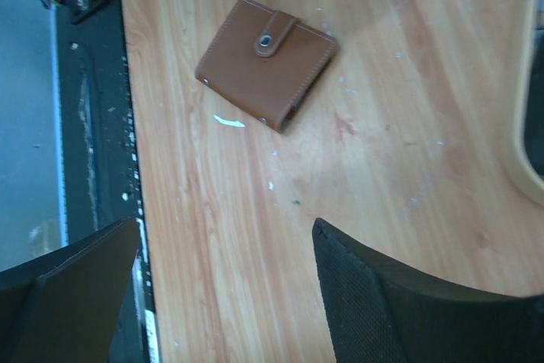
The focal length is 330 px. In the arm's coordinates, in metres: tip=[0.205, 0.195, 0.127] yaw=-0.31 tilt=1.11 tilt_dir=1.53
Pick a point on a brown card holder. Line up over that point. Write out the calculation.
Brown card holder: pixel (267, 55)
Where the gripper would land: (299, 232)
Gap right in the image ≈ -0.015 m
Gap up in the image ≈ 0.139 m
Image right, in the arm's axes = (cos(yaw), sin(yaw)) = (cos(-0.31), sin(-0.31)) = (0.952, -0.305)
Image up, in the arm's axes = (-sin(yaw), cos(yaw)) = (0.305, 0.952)
Move = gap right × image right + gap up × image up = -0.015 × (0.952, -0.305) + 0.139 × (0.305, 0.952) = (0.028, 0.137) m
Goal = tip + move = (0.205, 0.195) + (0.028, 0.137) = (0.233, 0.332) m
Distance to move = √(0.028² + 0.137²) = 0.140 m
Lined up before moving (within 0.02 m)? 0.140 ≥ 0.02, so no
